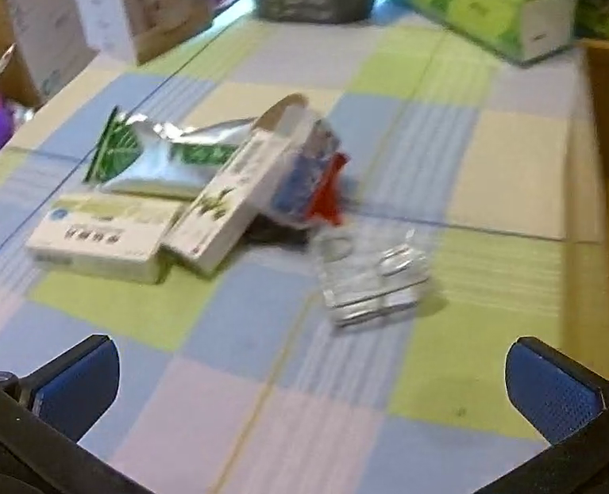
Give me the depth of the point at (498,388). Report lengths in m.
0.345 m.
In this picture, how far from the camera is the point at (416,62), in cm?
64.1 cm.
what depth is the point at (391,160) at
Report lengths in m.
0.520 m.
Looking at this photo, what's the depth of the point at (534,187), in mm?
471 mm.
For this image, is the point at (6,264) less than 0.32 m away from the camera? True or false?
False.
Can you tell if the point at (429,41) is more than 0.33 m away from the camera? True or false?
True.
